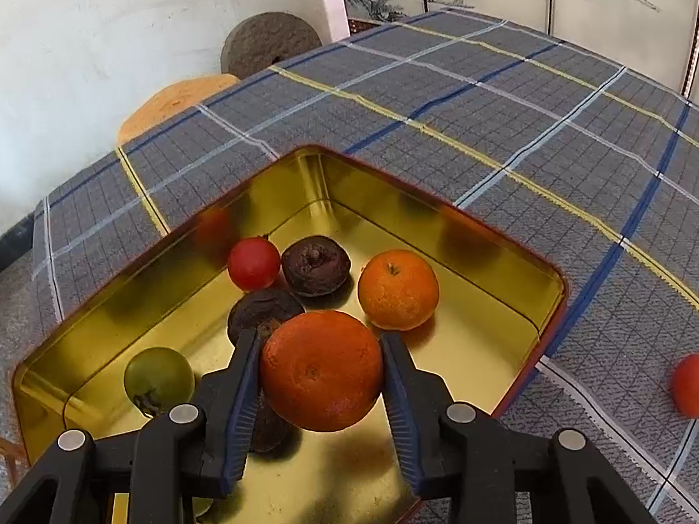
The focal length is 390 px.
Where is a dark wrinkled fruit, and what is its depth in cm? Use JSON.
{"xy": [315, 262], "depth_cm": 20.7}
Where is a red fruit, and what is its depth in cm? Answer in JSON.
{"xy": [253, 259], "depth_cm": 21.0}
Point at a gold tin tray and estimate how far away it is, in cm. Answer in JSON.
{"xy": [301, 515], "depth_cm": 13.9}
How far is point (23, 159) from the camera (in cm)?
123.3
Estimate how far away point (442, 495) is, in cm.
6.5
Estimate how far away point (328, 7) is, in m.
1.565
